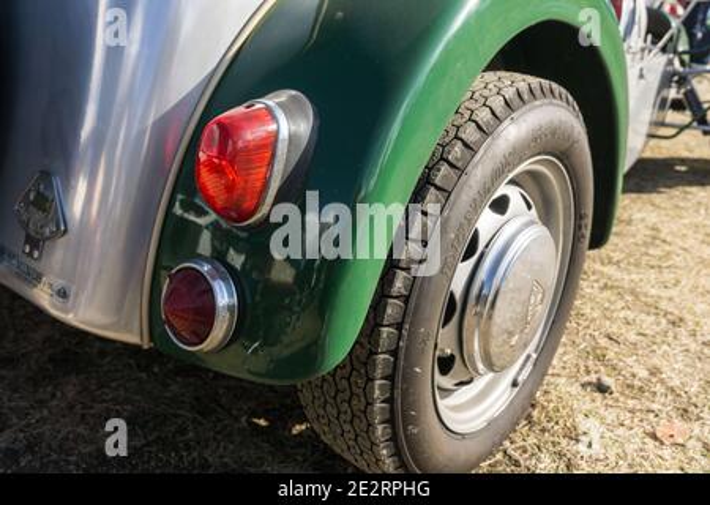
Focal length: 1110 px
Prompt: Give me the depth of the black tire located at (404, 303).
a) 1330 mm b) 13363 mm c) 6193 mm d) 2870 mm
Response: a

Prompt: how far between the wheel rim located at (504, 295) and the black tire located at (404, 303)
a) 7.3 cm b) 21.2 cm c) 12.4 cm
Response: b

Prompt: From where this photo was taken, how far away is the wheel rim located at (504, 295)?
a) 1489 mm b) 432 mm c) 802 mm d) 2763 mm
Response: a

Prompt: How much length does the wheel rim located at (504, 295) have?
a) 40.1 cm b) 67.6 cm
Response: a

